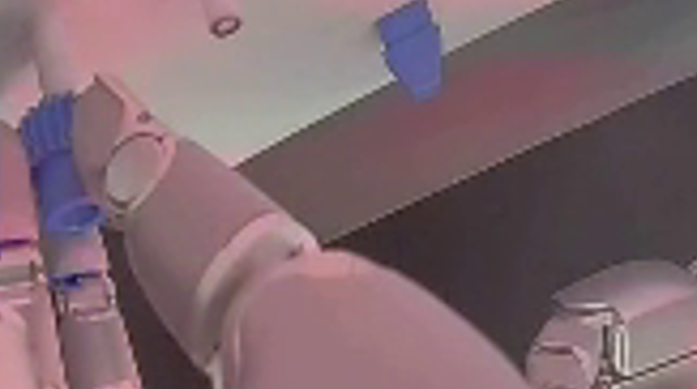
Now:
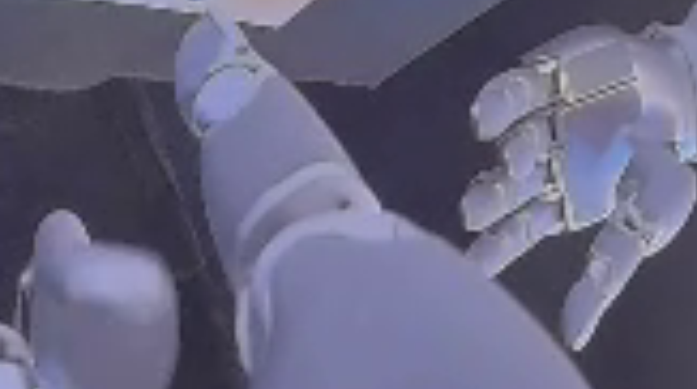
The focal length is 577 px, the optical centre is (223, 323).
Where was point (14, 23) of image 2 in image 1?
out of view
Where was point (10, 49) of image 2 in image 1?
out of view
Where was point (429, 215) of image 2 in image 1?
out of view
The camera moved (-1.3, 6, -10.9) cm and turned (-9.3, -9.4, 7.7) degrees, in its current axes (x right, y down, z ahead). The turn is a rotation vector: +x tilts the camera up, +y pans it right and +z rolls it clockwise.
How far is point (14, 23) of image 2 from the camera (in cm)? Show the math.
Same point in image 1: out of view, so can't triangulate
Depth by eye ≈ 23.1 cm
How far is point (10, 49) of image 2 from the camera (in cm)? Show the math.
Same point in image 1: out of view, so can't triangulate
Depth by eye ≈ 24.9 cm
